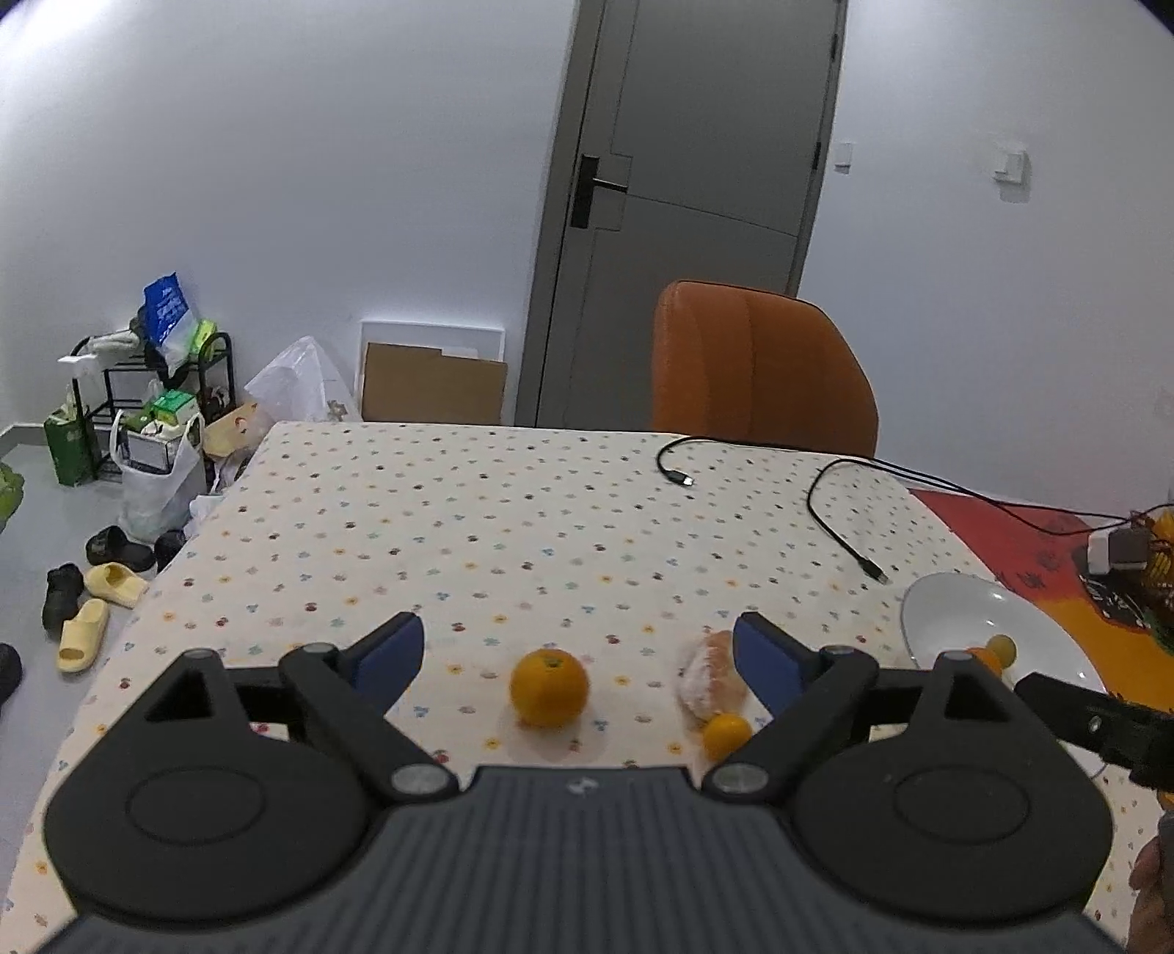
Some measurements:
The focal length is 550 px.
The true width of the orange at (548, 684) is 37 mm.
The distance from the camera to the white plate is 340 mm.
